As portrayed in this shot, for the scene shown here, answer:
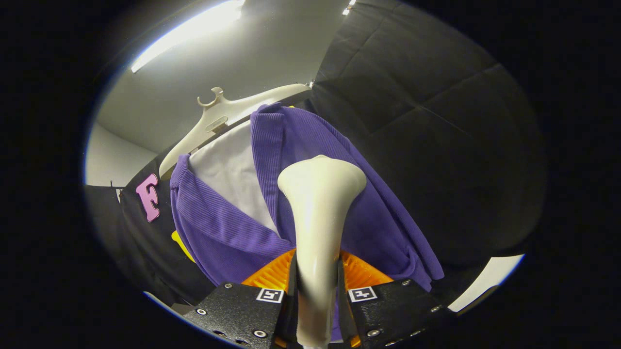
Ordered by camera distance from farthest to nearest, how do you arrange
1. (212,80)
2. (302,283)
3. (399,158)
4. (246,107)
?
(212,80) > (399,158) > (246,107) > (302,283)

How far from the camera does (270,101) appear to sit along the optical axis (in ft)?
0.857

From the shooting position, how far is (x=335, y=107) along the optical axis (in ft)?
2.967

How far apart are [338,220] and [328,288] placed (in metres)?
0.064

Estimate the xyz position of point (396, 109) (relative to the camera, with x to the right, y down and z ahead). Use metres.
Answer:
(0.339, -0.342, 0.541)

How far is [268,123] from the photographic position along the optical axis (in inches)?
7.98

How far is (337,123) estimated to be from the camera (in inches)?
37.97

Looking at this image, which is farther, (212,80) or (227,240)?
(212,80)

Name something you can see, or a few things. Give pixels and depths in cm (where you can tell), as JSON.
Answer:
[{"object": "garment steamer", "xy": [320, 194], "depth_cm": 12.6}, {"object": "purple jacket", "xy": [383, 213], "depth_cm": 19.0}, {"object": "hanger", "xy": [218, 118]}]

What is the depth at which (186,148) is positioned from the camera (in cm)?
22.1

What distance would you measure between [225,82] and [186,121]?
82.9 cm

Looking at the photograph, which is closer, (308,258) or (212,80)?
(308,258)

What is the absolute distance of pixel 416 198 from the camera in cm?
65.7

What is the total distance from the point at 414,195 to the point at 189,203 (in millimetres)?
821

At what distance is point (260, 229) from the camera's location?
0.595 feet

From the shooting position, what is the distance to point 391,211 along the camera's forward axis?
19.8 cm

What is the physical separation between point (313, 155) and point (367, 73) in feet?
2.195

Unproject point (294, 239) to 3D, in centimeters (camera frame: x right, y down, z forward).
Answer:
(-2.6, 8.5, 18.8)
